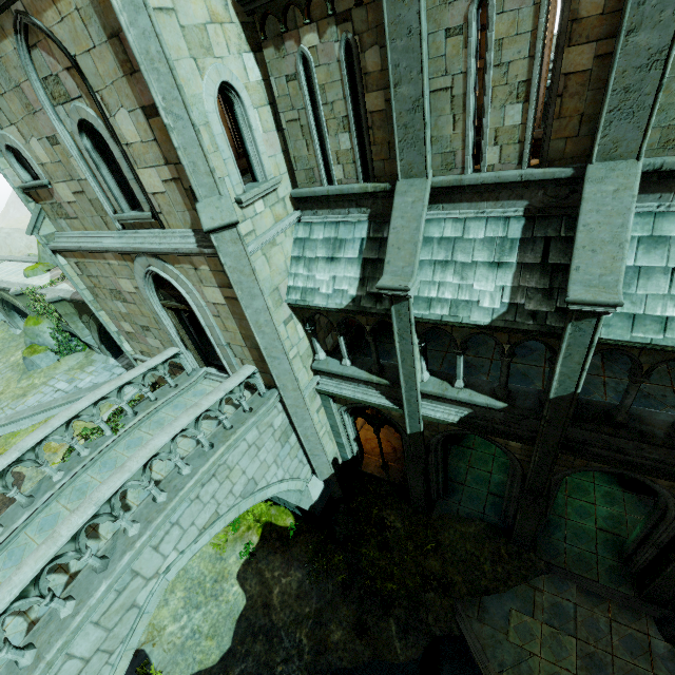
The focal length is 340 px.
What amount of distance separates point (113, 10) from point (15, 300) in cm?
2785

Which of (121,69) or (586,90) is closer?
(586,90)

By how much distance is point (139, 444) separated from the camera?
8805 mm

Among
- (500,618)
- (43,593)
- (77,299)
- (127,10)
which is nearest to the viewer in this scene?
(127,10)

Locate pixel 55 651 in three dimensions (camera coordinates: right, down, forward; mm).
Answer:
(-4425, 4921, 5293)

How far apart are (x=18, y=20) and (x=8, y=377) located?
85.1 feet

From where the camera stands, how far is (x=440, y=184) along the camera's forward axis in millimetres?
6645

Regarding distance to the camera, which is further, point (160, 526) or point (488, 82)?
point (160, 526)

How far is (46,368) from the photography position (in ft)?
75.0

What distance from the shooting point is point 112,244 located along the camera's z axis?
8.73 meters

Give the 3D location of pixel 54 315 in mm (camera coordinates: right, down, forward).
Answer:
(-18617, -1421, 22188)

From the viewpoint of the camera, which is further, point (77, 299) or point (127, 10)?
point (77, 299)

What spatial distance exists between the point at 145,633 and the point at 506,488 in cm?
1258

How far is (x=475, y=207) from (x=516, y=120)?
59.9 inches

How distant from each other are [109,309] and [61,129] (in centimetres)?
584

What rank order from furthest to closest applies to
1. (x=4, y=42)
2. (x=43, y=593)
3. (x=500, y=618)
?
(x=500, y=618), (x=4, y=42), (x=43, y=593)

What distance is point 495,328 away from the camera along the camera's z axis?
663 cm

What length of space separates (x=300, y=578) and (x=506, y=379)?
963 centimetres

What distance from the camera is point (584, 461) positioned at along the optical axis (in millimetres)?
7906

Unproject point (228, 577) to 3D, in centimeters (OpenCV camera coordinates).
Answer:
(-386, 848, 1192)

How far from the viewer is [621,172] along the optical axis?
5188 mm

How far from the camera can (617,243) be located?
5168 millimetres

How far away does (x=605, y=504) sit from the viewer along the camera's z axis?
11.2 metres
